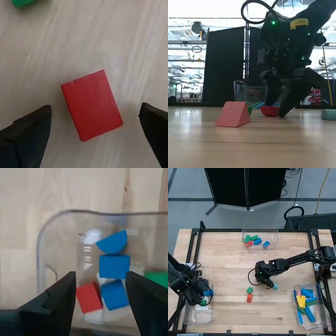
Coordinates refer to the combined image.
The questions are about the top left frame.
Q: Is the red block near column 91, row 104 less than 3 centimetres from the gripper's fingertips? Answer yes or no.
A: Yes.
